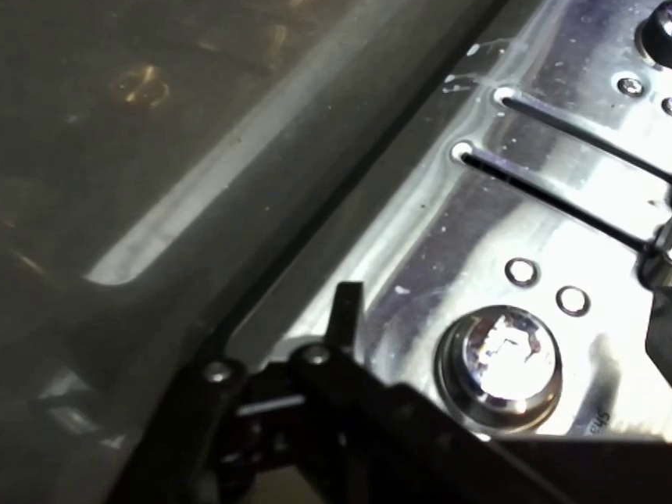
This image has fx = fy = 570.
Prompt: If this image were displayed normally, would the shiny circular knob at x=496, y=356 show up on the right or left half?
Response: right

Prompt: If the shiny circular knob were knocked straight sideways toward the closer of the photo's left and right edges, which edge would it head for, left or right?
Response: right

